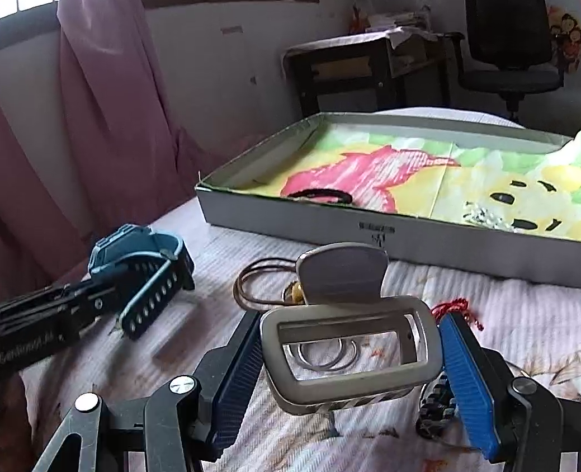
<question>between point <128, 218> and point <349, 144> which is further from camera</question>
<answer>point <128, 218></answer>
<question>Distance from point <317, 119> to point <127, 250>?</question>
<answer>approx. 0.331 m</answer>
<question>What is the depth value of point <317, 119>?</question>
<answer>approx. 0.449 m</answer>
